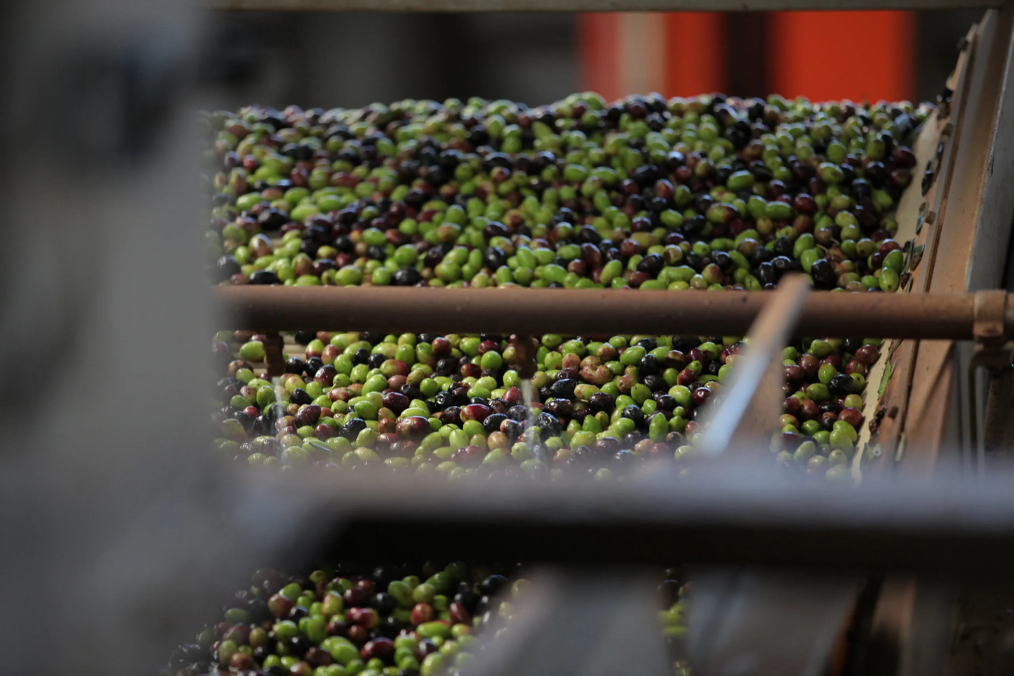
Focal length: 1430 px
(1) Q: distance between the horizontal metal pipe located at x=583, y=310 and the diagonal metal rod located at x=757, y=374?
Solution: roughly 18.5 centimetres
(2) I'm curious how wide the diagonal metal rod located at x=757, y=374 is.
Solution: roughly 3.1 centimetres
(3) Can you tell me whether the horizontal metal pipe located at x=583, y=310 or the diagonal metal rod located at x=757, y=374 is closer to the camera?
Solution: the diagonal metal rod
